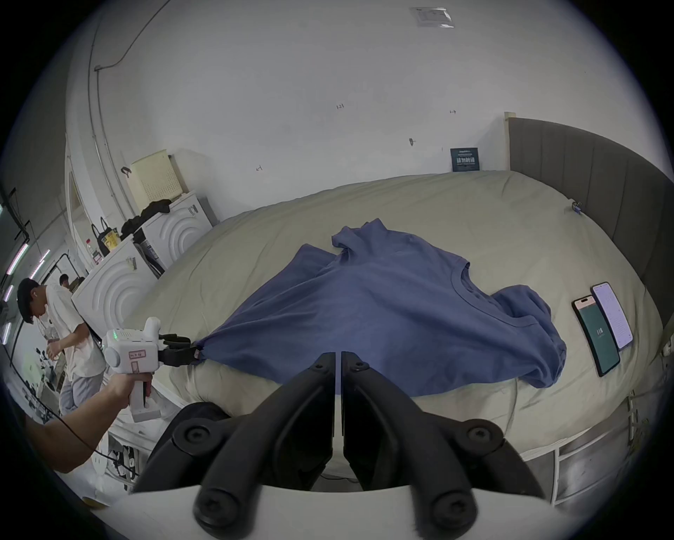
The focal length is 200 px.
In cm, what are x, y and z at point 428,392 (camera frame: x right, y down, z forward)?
(12.1, 16.2, 21.5)

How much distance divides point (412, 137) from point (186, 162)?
5.640ft

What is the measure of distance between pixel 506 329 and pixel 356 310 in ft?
0.822

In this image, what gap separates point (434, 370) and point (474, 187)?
0.723 metres

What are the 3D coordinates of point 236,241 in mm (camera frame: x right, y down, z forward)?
(-472, -135, 852)

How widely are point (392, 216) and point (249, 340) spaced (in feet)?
1.734

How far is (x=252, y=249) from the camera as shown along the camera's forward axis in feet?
2.347

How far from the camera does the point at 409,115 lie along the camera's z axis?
2.654 ft

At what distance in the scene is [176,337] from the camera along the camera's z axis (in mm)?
364

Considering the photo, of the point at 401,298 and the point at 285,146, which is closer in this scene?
the point at 401,298

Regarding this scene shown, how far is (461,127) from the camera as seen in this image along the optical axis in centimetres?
76.6

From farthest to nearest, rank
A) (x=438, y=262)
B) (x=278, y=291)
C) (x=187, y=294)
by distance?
(x=187, y=294) → (x=278, y=291) → (x=438, y=262)

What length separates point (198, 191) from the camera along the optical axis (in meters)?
1.369

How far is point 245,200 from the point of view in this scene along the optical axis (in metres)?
1.353

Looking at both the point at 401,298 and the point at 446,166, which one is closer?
the point at 401,298

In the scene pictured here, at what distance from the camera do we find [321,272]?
1.495 feet

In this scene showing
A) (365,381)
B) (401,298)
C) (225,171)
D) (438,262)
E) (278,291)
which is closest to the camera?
(365,381)

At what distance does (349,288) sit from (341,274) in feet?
0.156

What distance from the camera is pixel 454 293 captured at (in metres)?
0.304

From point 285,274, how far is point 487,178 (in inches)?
37.03

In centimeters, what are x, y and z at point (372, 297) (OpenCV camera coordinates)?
(6.4, 5.0, 35.6)

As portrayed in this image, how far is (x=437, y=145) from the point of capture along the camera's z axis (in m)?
0.876

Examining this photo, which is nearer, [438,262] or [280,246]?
[438,262]
